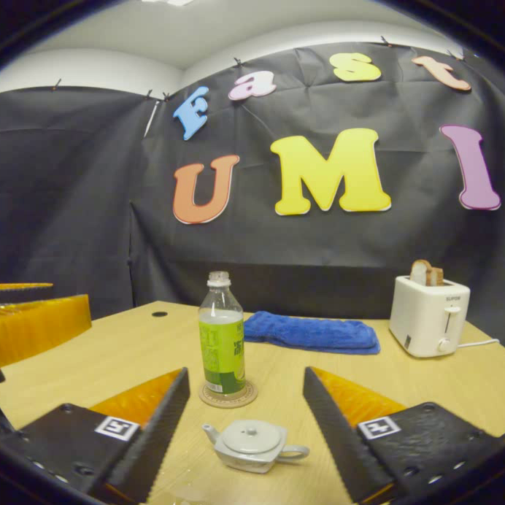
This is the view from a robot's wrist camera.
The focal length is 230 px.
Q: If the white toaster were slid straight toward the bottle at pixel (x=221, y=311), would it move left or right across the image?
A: Left.
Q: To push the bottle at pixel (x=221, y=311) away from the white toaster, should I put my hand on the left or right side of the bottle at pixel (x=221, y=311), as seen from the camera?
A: Right.
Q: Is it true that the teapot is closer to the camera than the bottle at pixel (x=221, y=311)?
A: Yes.
